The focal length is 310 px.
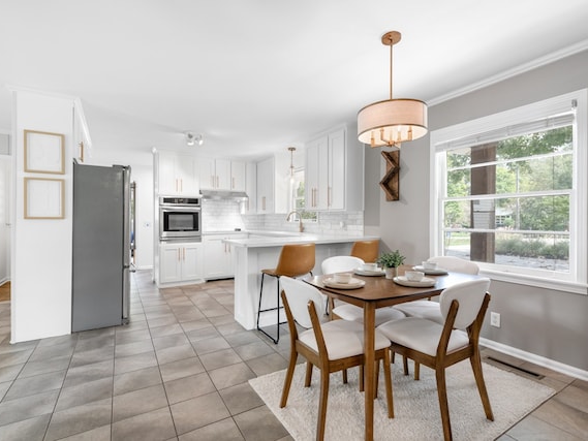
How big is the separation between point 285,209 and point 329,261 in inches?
131

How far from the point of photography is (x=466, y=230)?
10.3 ft

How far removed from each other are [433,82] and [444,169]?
3.03 feet

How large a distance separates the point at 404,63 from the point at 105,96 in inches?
119

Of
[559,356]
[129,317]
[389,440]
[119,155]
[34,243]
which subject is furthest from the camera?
[119,155]

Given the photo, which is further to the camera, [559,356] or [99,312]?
[99,312]

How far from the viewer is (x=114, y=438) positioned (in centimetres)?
173

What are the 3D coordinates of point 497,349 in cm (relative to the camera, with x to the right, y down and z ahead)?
(187, 118, 280)

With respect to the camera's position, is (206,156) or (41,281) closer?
(41,281)

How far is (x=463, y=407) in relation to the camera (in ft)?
6.39

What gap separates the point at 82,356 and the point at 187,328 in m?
0.96

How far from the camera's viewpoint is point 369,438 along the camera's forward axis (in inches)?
63.2

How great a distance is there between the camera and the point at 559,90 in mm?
2410

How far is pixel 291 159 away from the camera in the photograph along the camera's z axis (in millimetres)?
5939

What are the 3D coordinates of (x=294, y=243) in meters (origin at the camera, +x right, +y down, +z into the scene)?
(0.00, 0.24, 3.30)

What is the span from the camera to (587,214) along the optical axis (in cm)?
226

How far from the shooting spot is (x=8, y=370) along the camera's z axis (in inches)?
99.4

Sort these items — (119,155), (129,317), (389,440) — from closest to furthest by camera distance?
1. (389,440)
2. (129,317)
3. (119,155)

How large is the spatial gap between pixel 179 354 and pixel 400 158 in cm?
315

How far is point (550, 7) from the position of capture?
6.19 ft

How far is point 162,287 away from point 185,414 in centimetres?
385

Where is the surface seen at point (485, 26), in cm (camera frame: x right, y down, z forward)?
(130, -132, 208)
